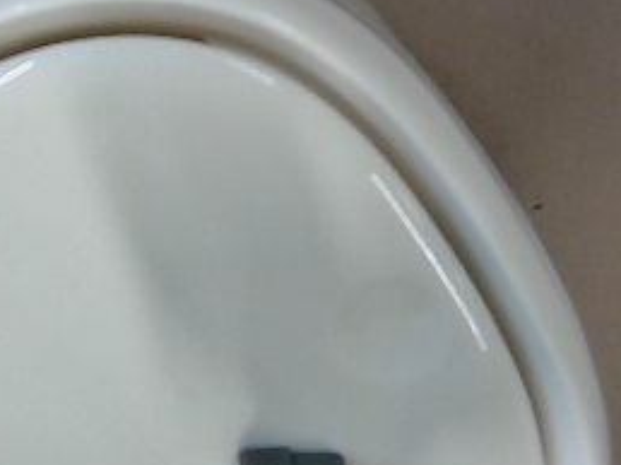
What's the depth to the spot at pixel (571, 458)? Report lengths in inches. Close to 6.2 inches.
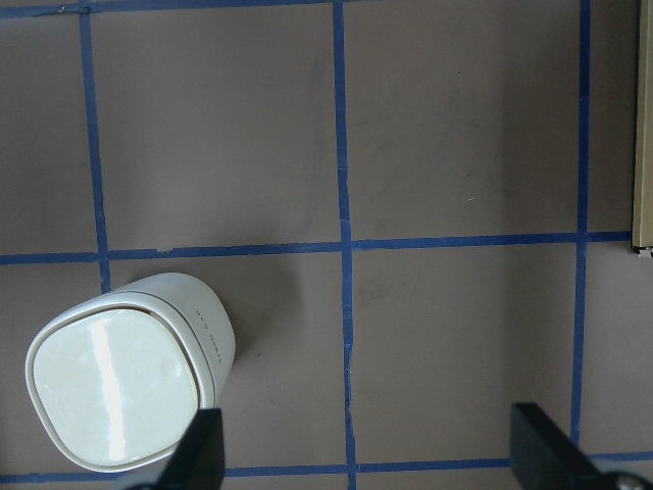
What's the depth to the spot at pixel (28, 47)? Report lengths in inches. Close to 17.6 inches.
